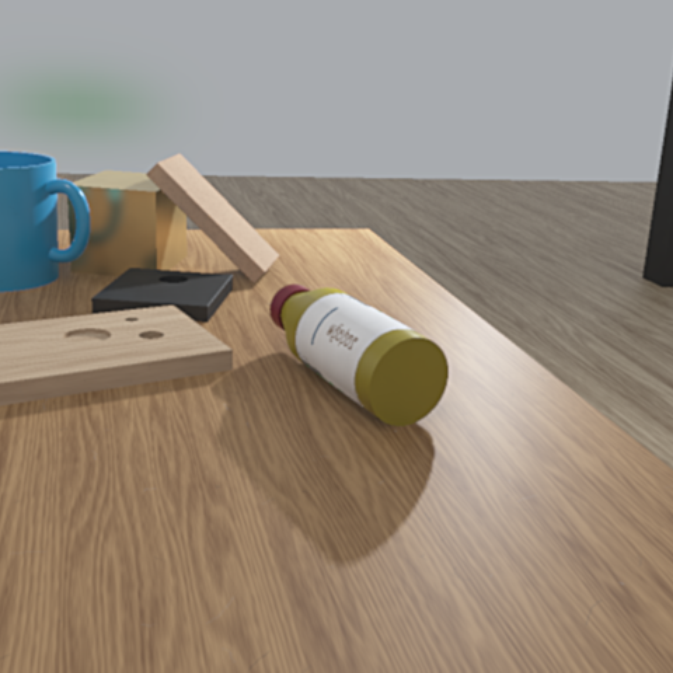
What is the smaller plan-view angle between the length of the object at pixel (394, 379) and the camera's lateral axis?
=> about 62 degrees
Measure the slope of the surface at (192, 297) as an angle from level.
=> about 1 degree
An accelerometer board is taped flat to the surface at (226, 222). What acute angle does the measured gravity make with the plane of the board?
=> about 47 degrees
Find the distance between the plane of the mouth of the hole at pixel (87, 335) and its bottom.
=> about 3 mm
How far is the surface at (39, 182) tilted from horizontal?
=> about 88 degrees
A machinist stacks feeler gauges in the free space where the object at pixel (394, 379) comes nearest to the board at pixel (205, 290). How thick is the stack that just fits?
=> about 62 mm
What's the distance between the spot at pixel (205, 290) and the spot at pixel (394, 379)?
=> about 231 mm
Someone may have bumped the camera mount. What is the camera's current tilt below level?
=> about 19 degrees
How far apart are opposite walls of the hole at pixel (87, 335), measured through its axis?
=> about 27 mm
